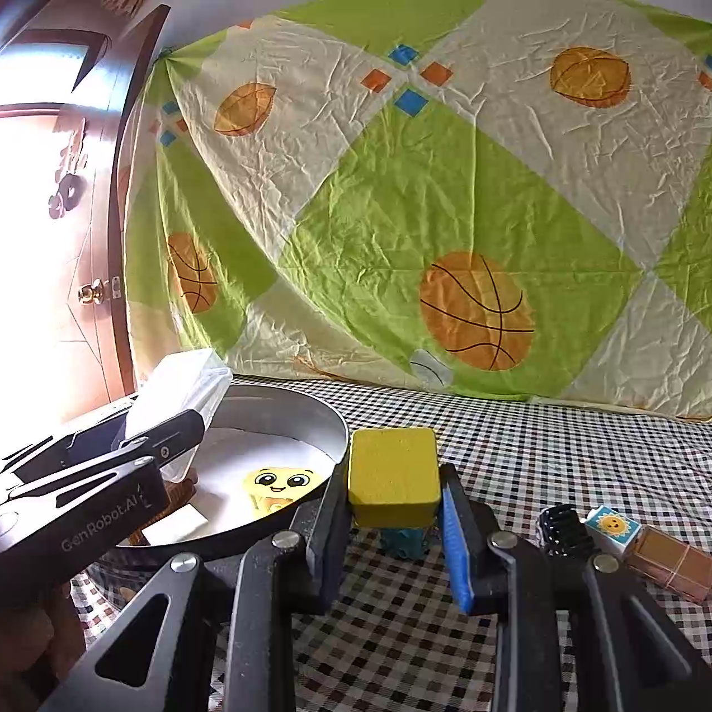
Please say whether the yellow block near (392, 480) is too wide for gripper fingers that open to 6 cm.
no
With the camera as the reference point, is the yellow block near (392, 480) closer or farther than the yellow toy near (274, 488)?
closer
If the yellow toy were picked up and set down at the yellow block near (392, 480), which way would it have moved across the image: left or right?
right
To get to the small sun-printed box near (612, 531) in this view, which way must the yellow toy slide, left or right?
right
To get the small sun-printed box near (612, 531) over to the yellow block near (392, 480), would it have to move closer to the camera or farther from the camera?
closer
